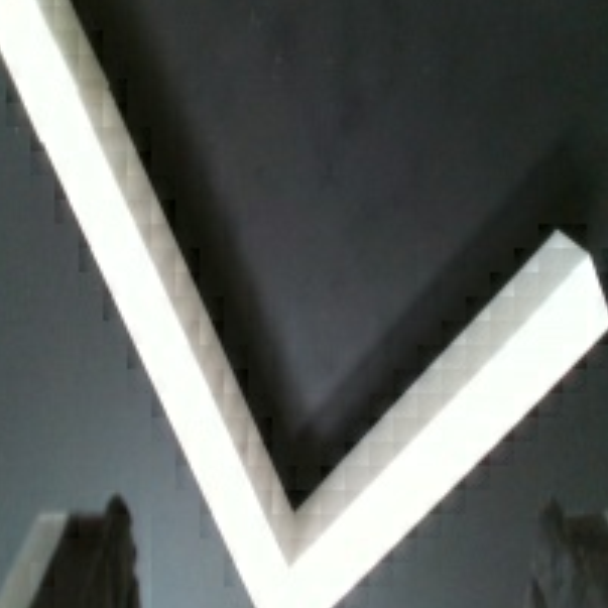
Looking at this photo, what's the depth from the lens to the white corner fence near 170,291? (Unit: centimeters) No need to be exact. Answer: 21 centimeters.
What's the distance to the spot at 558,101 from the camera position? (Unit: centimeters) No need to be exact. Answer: 21 centimeters.
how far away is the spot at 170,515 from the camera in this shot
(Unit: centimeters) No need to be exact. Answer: 26 centimeters.
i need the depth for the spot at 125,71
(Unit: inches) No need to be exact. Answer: 9 inches.
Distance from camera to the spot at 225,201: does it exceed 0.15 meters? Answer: Yes.
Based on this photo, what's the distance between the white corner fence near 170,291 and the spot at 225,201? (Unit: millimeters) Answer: 37 millimeters.
